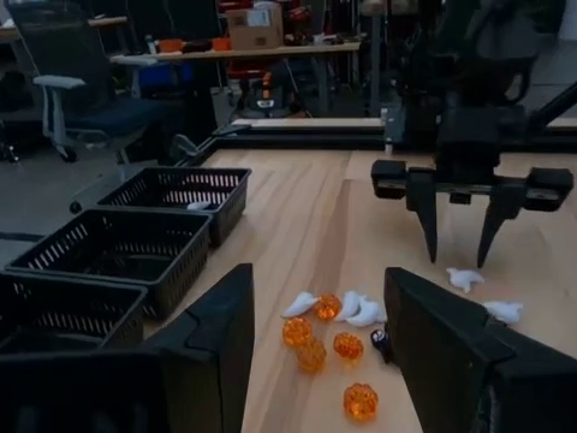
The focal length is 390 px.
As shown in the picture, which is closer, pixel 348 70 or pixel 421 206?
pixel 421 206

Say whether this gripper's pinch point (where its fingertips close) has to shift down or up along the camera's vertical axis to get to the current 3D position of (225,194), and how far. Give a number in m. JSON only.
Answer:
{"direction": "up", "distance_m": 0.048}

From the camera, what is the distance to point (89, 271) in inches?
16.34

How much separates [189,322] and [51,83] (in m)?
2.319

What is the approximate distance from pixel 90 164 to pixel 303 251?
10.578 feet

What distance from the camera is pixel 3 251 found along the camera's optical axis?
210.6 centimetres

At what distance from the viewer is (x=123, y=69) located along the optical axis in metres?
2.733

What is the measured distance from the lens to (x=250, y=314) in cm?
8.9

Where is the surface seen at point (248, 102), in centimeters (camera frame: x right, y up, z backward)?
(-25.6, 73.0, -252.0)

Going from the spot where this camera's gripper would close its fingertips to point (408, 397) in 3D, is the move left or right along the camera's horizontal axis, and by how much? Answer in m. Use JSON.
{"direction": "right", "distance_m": 0.064}

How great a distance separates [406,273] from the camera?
0.328 feet

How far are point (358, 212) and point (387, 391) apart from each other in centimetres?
24.5

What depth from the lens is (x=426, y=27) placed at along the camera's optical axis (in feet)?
1.717

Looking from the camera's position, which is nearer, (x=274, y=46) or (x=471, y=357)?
(x=471, y=357)

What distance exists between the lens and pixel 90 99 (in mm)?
2369

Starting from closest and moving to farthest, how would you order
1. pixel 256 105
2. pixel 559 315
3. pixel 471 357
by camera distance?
pixel 471 357 → pixel 559 315 → pixel 256 105

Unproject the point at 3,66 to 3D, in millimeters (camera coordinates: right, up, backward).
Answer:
(-2455, 1288, -3433)

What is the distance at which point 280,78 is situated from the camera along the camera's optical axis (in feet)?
8.465

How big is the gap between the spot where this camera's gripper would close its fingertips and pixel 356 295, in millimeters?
238

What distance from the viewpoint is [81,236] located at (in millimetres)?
415

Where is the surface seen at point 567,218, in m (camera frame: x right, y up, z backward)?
(0.308, -0.002, -0.412)

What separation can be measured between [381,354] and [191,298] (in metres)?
0.178

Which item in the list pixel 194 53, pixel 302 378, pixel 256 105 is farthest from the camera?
pixel 194 53

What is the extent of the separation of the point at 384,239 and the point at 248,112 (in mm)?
2207

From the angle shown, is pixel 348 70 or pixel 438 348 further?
pixel 348 70

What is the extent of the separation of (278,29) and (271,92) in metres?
0.428

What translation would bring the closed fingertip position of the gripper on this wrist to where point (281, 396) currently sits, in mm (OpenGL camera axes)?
(-19, -103, -155)
